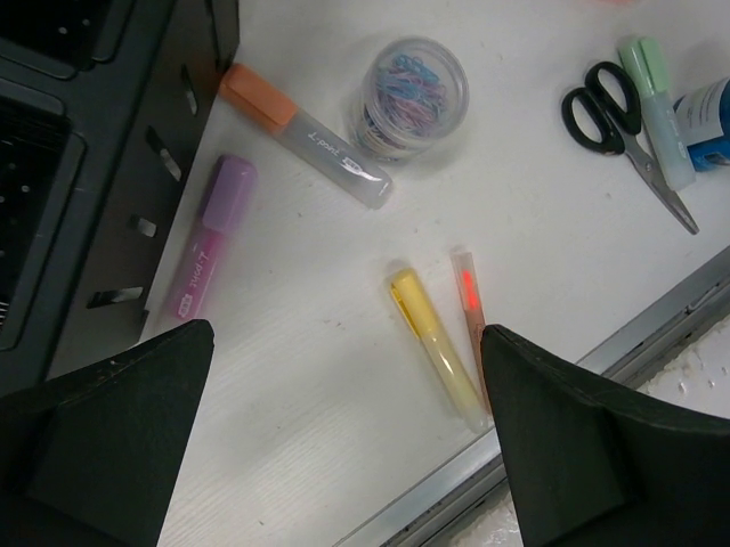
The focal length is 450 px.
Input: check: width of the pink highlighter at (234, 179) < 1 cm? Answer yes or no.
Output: no
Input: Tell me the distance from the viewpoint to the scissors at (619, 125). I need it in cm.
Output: 33.2
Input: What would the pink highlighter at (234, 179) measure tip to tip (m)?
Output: 0.098
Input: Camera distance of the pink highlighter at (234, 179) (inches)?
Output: 10.0
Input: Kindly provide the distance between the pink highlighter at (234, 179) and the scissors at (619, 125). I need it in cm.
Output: 28.4
